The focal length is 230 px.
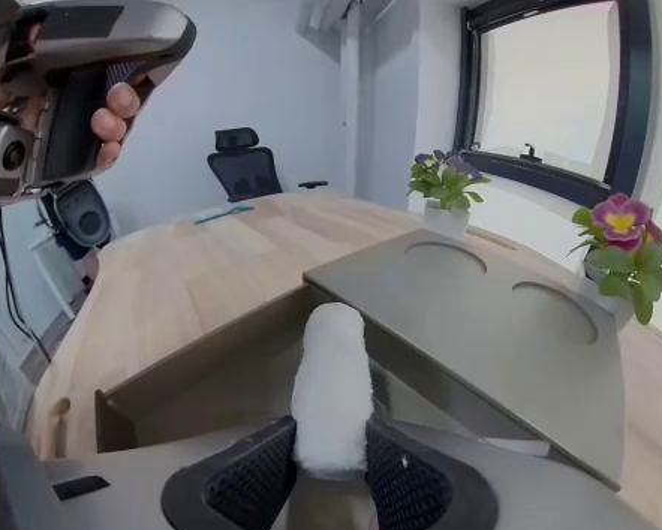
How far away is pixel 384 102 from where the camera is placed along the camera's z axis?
1436 millimetres

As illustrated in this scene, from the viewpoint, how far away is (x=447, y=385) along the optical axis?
0.335 ft

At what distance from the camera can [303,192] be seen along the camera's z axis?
0.848 metres

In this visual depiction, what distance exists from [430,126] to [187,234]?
1259 mm

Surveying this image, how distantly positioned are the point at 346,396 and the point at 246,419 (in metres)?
0.077

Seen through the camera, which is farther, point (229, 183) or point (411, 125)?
point (229, 183)

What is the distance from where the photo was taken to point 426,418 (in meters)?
0.112

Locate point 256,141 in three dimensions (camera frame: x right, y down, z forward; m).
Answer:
(-0.564, -0.975, 1.666)

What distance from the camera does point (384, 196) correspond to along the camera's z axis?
1.626m

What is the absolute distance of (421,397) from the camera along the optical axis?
12.3cm

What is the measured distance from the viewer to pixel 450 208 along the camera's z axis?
285 millimetres

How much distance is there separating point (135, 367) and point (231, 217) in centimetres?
47.8

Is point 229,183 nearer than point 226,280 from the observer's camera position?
No

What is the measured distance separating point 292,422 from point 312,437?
0.037 feet

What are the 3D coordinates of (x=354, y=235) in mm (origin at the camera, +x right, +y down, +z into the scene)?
(41, -52, 403)

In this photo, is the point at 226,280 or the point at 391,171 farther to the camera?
the point at 391,171

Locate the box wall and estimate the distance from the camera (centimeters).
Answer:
[187,379], 12.9 centimeters

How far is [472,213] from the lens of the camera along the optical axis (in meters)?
1.196
